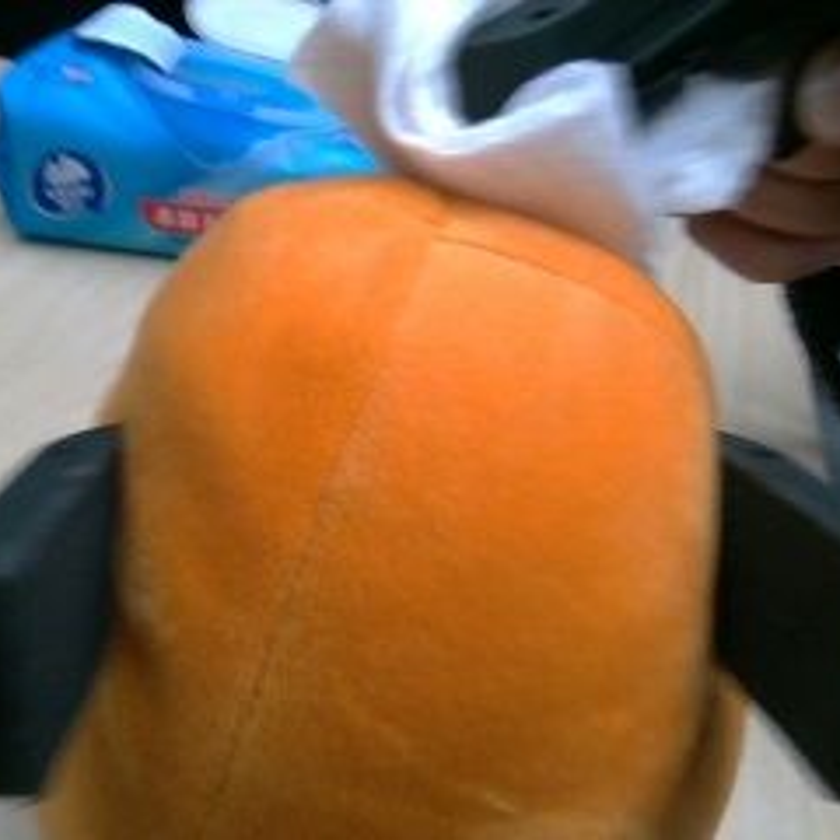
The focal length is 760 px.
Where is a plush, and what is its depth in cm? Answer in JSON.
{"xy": [407, 666], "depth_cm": 7.2}
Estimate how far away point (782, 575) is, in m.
0.08
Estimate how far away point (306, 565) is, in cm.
7.4
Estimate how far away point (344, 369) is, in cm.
7.6
